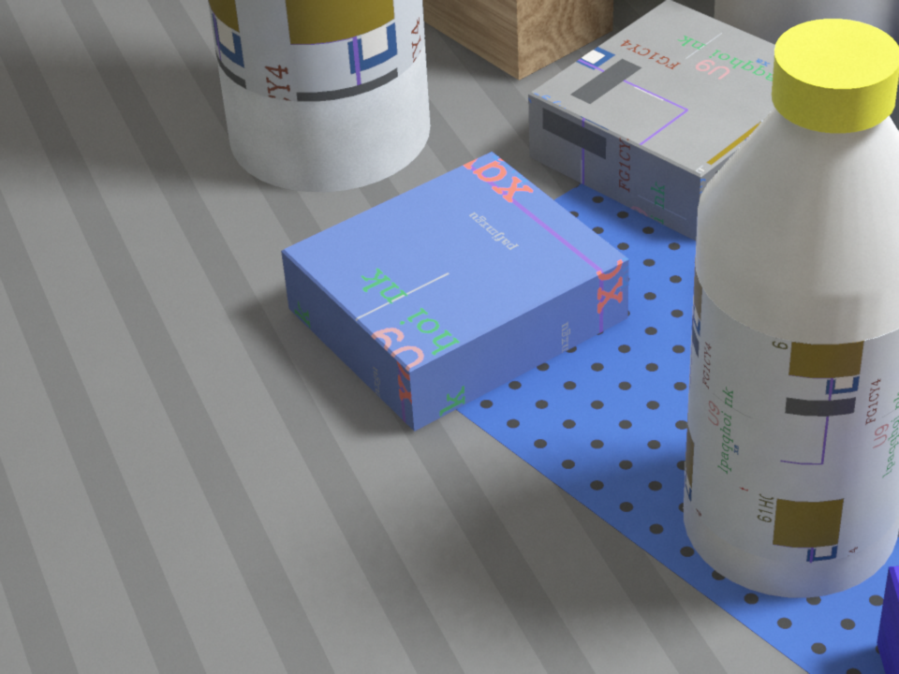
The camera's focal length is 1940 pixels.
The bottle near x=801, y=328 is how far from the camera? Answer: ~487 millimetres
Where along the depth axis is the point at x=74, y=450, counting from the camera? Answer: ~614 millimetres
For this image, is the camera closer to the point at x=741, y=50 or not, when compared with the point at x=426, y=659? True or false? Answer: false
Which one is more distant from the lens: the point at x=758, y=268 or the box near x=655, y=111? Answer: the box near x=655, y=111
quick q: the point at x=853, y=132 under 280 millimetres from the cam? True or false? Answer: false
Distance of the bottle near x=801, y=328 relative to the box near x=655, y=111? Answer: ~211 millimetres
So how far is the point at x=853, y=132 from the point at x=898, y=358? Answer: ~66 millimetres
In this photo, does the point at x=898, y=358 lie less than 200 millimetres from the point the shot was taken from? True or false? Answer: false
